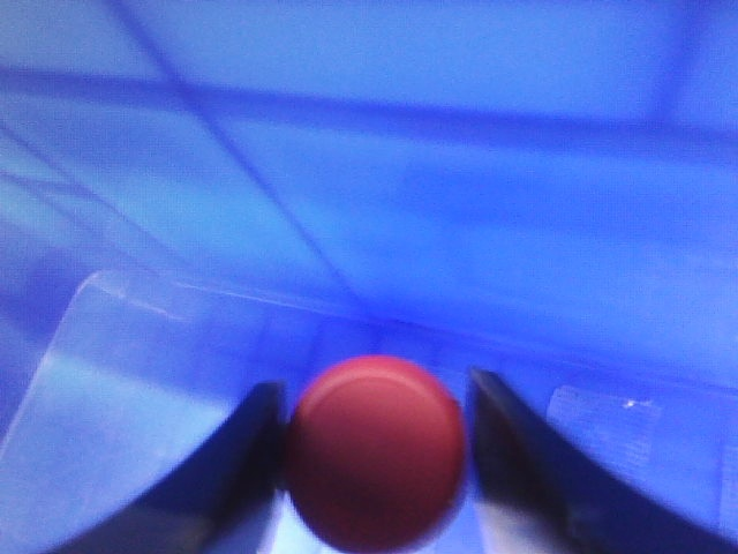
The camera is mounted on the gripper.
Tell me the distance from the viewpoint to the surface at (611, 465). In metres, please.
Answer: It's about 0.079 metres away.
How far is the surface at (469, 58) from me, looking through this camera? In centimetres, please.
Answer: I'd estimate 6.4 centimetres.
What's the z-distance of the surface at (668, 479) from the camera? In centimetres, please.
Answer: Estimated at 15.7 centimetres.
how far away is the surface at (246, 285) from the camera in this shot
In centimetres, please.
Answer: I'd say 19.6 centimetres.
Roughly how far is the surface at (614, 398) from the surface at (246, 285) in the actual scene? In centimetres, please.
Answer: 12.3 centimetres or so.
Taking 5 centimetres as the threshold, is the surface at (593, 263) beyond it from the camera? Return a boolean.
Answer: True
